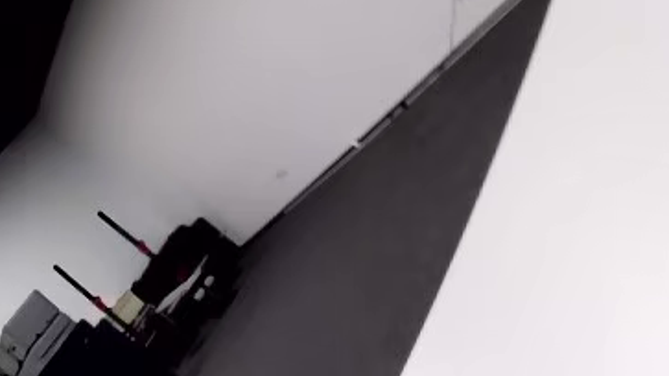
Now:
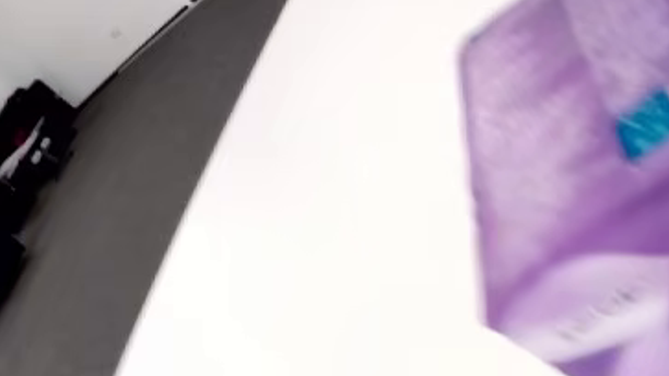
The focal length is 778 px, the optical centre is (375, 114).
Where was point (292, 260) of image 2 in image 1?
out of view
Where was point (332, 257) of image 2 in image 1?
out of view
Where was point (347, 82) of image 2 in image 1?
[565, 265]
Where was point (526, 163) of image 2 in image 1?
out of view
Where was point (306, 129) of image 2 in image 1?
[523, 316]
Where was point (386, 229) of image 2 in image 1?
out of view
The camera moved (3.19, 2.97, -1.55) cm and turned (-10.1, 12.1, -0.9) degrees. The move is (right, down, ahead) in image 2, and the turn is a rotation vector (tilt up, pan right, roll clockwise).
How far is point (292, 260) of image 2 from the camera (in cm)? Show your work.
Same point in image 1: out of view, so can't triangulate
Estimated depth ≈ 38.3 cm
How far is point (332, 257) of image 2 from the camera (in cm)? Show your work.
Same point in image 1: out of view, so can't triangulate
Estimated depth ≈ 35.6 cm
